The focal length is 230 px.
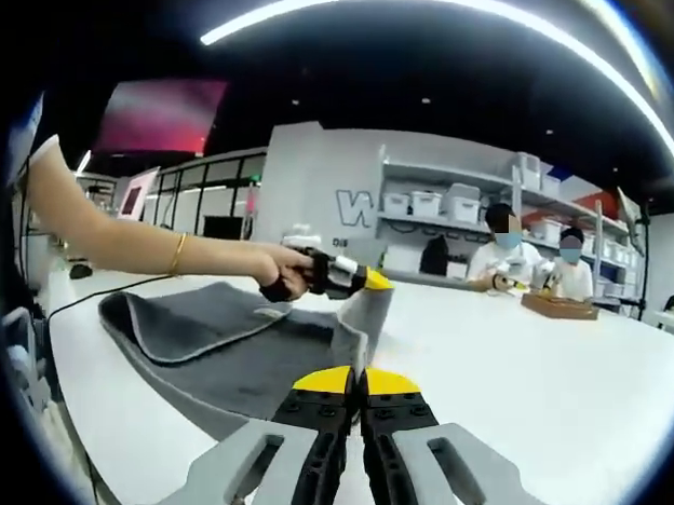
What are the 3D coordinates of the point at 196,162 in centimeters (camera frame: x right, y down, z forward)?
(-319.1, -206.5, 418.3)

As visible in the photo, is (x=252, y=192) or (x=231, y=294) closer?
(x=231, y=294)

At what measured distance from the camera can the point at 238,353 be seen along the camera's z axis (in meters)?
0.25

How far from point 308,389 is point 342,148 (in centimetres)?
324.9

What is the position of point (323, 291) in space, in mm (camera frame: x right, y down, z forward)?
(-21, 60, 347)

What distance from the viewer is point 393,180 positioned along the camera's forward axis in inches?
105.88

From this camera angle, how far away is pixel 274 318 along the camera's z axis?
379mm

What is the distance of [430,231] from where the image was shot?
2.65 meters

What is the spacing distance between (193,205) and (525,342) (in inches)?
210.01

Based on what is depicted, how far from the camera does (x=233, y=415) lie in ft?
0.44

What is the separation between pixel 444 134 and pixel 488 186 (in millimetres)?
1059

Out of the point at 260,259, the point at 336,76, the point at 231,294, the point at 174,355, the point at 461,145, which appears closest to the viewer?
the point at 174,355

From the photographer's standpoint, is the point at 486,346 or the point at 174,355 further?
the point at 486,346

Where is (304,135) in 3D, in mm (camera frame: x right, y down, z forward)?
(-473, -1643, 2896)

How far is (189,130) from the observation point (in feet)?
2.10

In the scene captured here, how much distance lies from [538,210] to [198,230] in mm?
5878

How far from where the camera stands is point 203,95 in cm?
63.1

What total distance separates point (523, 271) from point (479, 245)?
63.44 inches

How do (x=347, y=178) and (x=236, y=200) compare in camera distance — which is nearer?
(x=347, y=178)

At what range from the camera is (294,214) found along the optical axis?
9.558ft

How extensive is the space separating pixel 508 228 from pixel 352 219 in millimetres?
2019

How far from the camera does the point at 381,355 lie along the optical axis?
0.30 meters

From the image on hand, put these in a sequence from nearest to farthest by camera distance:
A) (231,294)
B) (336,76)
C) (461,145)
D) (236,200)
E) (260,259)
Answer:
(260,259) < (231,294) < (336,76) < (461,145) < (236,200)
